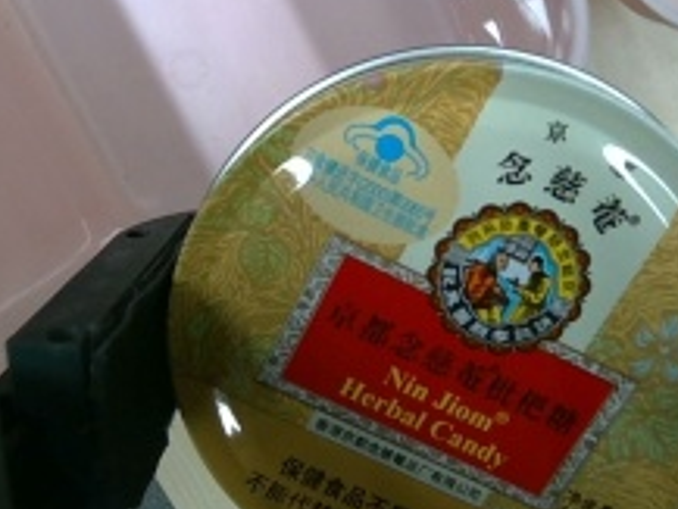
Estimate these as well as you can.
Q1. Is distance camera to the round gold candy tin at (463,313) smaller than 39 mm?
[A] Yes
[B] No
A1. B

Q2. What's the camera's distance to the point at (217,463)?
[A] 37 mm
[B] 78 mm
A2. B

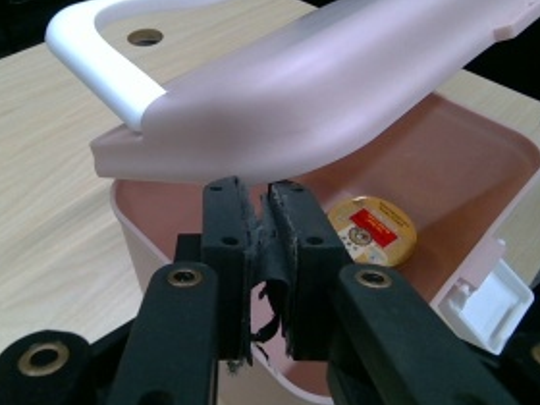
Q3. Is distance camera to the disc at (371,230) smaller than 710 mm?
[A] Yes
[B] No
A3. A

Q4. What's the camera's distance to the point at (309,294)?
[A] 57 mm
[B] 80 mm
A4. B

